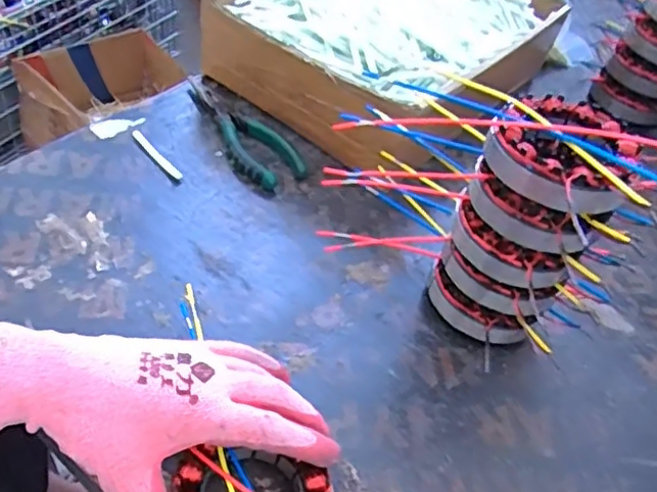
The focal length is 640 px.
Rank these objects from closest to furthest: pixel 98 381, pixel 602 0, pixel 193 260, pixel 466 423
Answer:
pixel 98 381, pixel 466 423, pixel 193 260, pixel 602 0

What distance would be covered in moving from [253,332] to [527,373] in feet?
0.648

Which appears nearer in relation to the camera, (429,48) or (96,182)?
(96,182)

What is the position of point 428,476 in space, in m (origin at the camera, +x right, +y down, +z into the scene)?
(0.062, 0.143, 0.397)

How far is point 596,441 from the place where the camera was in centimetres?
43.1

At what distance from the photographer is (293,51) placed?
0.535 m

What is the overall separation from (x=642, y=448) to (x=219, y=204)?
35.4cm

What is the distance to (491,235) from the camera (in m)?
0.409

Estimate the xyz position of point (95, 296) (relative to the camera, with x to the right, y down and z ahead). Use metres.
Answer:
(-0.163, 0.035, 0.438)

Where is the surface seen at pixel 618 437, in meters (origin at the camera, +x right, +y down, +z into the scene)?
(0.195, 0.129, 0.437)

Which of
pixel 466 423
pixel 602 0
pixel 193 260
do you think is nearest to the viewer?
pixel 466 423

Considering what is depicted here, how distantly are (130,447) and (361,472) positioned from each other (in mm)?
149

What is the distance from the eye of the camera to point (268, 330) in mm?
446

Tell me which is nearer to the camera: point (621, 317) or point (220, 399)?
point (220, 399)

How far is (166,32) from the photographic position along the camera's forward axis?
1.371 m

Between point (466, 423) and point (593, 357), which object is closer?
point (466, 423)

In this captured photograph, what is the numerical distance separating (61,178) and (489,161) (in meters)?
0.334

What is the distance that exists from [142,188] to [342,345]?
211 mm

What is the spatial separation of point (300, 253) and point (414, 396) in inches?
5.52

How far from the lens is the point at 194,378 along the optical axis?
320 millimetres

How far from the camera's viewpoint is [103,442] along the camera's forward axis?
0.299 metres

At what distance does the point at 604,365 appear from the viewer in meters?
0.480

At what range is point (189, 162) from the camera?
54.7 cm
